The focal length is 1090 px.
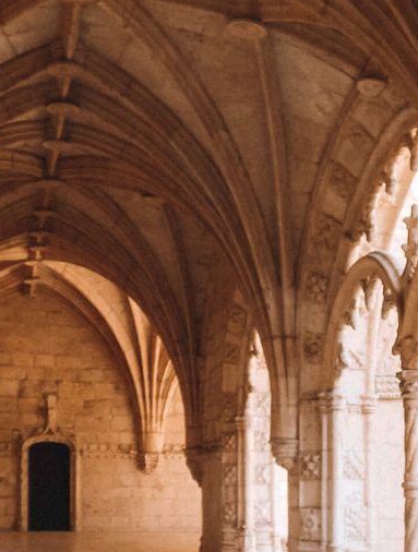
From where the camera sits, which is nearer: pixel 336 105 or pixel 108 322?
pixel 336 105

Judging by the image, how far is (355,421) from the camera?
10.4 m

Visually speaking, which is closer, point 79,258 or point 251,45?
point 251,45

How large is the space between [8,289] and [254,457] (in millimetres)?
9928

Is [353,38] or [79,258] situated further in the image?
[79,258]

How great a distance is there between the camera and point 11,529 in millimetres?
21486

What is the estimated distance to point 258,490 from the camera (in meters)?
13.7

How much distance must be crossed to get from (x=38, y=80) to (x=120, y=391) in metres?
12.2

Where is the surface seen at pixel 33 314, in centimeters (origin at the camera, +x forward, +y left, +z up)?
(2265, 366, -80)

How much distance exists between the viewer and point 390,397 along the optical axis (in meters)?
10.7

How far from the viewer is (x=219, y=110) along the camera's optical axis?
1030 cm

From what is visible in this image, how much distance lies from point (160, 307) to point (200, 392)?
141 centimetres

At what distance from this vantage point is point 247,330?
13.7 metres

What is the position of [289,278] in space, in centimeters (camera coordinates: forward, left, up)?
(1057, -77, -3)

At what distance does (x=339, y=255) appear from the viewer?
1019 cm

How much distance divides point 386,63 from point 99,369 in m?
16.3

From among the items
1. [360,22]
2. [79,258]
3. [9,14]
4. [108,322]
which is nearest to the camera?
[360,22]

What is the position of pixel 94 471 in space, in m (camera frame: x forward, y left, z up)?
(22.22, 2.36, -4.04)

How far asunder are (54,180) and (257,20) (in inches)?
252

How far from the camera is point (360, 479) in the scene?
1033 centimetres

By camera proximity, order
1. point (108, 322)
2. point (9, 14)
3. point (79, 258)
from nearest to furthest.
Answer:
point (9, 14) → point (79, 258) → point (108, 322)

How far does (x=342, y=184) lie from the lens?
9968mm

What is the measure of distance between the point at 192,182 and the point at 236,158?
0.79 meters
